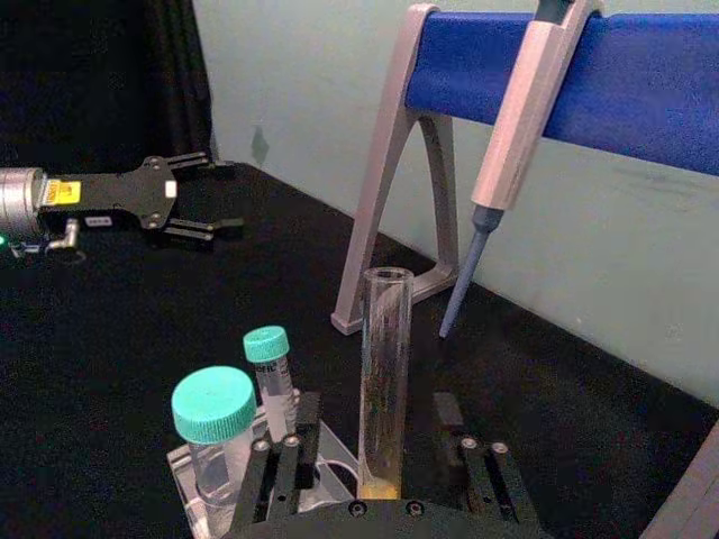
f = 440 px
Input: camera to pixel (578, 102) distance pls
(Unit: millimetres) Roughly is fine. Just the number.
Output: 245
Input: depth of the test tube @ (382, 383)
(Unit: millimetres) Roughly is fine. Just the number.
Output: 161
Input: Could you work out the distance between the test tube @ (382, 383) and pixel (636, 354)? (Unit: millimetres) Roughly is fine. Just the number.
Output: 328
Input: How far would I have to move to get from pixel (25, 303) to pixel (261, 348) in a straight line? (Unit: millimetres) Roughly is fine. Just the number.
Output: 395
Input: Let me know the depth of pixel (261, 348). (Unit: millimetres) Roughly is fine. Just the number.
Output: 213
